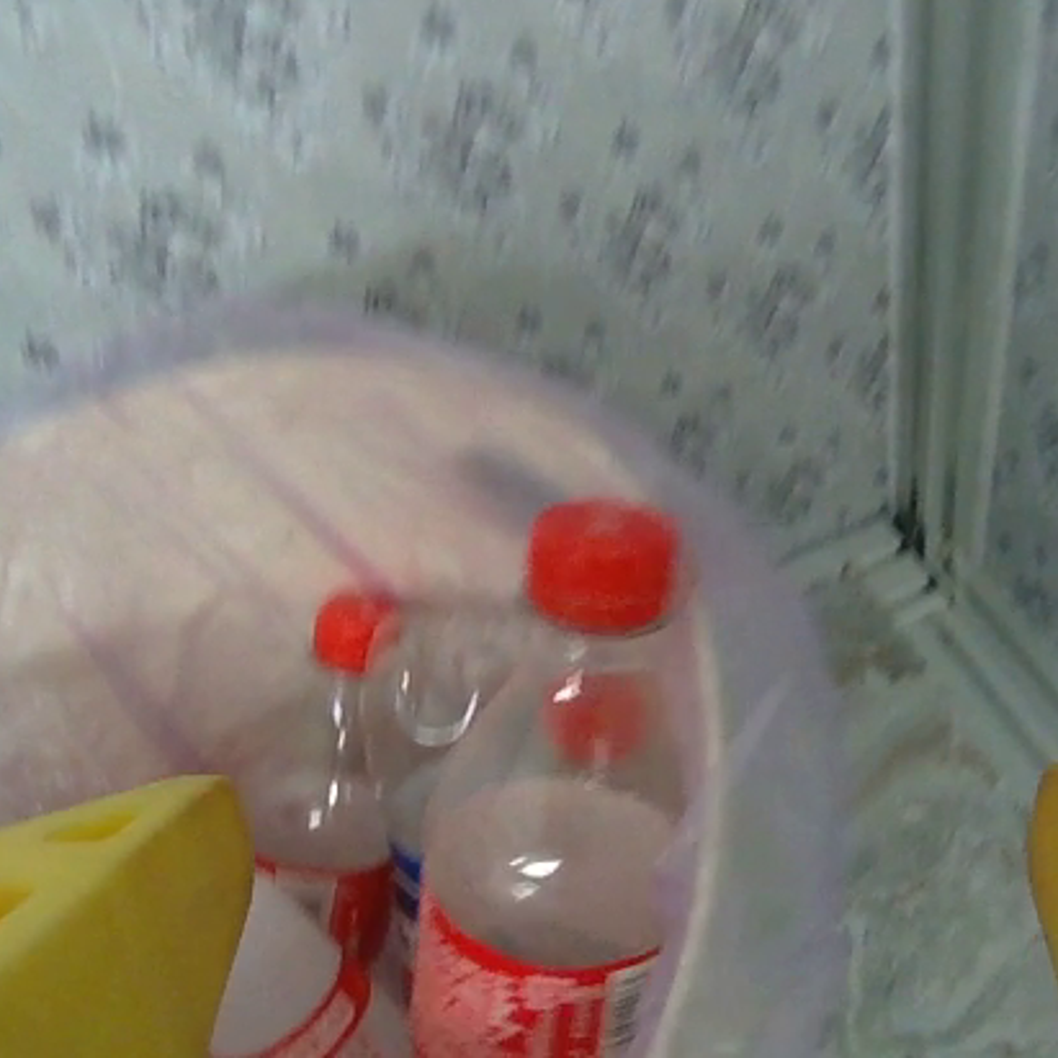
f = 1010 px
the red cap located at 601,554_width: 2.9 cm
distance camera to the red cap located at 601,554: 19.6 cm
